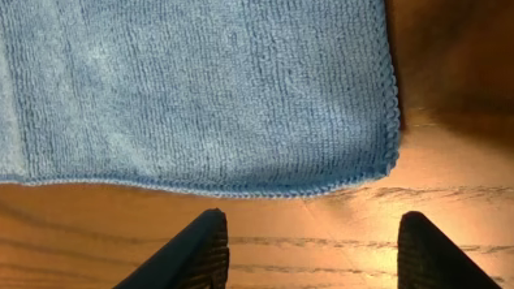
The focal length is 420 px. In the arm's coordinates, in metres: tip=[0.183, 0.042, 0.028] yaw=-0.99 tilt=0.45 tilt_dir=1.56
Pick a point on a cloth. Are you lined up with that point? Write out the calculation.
Cloth: at (142, 34)
Spot straight below the gripper: (354, 185)
Offset right in the image ≈ -0.082 m
Offset up in the image ≈ 0.043 m
Image right, in the arm's axes = (cos(yaw), sin(yaw)) = (cos(-0.99), sin(-0.99)) = (0.549, -0.836)
Image up, in the arm's axes = (-sin(yaw), cos(yaw)) = (0.836, 0.549)
Move = offset right × image right + offset up × image up = -0.082 × (0.549, -0.836) + 0.043 × (0.836, 0.549) = (-0.009, 0.092) m
Target = tip + move = (0.183, 0.042) + (-0.009, 0.092) = (0.174, 0.134) m
Length of the move = √((-0.009)² + 0.092²) = 0.092 m
Lined up (within 0.02 m)? 0.092 ≥ 0.02, so no
